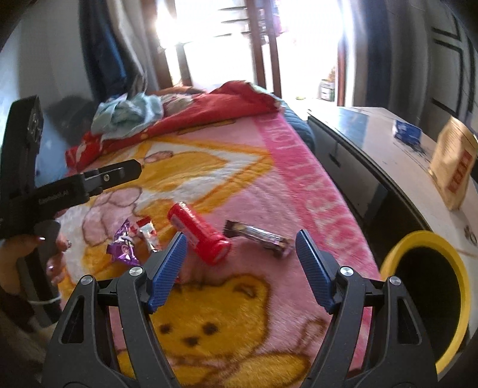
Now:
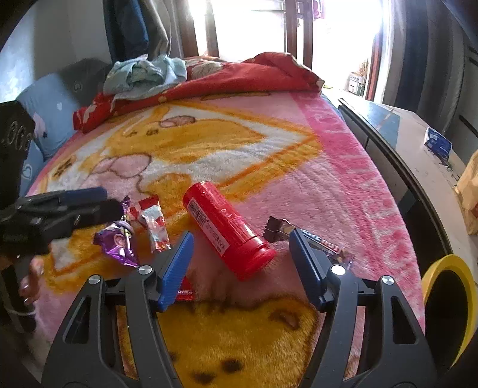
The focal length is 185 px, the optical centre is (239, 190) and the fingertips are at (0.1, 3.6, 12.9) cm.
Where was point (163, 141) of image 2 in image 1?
[149, 175]
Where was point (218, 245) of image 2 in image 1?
[193, 244]
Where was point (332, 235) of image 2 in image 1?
[278, 229]
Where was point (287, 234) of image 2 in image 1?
[241, 231]
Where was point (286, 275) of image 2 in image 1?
[243, 260]
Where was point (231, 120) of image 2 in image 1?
[201, 151]
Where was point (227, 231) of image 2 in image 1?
[199, 234]
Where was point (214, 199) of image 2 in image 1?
[188, 213]
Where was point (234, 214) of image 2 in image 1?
[203, 222]
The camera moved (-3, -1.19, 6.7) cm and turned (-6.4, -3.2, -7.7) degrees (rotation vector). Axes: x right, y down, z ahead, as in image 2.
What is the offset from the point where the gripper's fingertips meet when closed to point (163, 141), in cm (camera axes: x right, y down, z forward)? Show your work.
Match in image 1: (149, 175)
Lens distortion: small
Corrected for the turn = (149, 175) rotated by (6.4, 3.2, 7.7) degrees = (164, 143)
Parallax in y = 143 - 141 = 2 px, too small to triangulate
Estimated depth ≈ 27.3 cm
Right of the camera ≈ -12.1 cm
Down from the camera ≈ -7.8 cm
From the fingertips = (right, down, depth) - fingertips = (-12.1, -7.8, 27.3) - (0.1, 3.6, 12.9) = (-12.2, -11.4, 14.4) cm
Is that point where the fingertips would close? no
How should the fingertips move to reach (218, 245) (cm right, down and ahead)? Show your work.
Match in image 1: (193, 244)
Lens distortion: small
Corrected for the turn = (193, 244) rotated by (6.4, 3.2, 7.7) degrees = (200, 216)
Parallax in y = 216 - 245 = -29 px
Pixels from centre = 216 - 190 = 26 px
Depth = (focal length * move down - pixels from centre * move ahead) / parallax = (185 * (-1.19) - 26 * 6.7) / (-29) = (-220.15 - 174.2) / (-29) = -394.35 / (-29) = 13.6 cm
Right of the camera ≈ -1.6 cm
Down from the camera ≈ 4.2 cm
From the fingertips = (right, down, depth) - fingertips = (-1.6, 4.2, 13.6) - (0.1, 3.6, 12.9) = (-1.7, 0.6, 0.7) cm
Is that point where the fingertips would close? maybe
